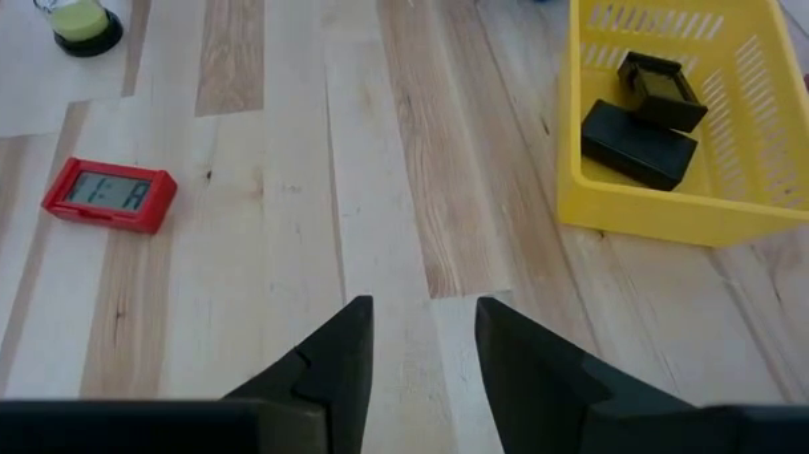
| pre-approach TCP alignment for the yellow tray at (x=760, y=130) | 185 mm to the right and 32 mm up. |
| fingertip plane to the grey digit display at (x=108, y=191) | 147 mm. |
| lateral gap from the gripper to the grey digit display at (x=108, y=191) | 171 mm to the left. |
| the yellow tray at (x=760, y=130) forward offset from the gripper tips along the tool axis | 134 mm. |
